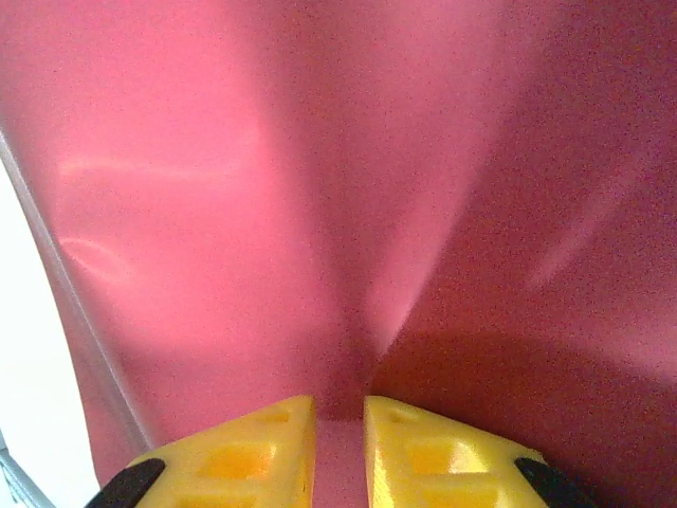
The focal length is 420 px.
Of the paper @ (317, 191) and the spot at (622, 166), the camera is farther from the paper @ (317, 191).
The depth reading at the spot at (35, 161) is 15.1 cm.
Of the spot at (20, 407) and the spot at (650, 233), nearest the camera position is the spot at (650, 233).
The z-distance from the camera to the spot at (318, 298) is 9.4 cm.
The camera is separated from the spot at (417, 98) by 6.8 cm.
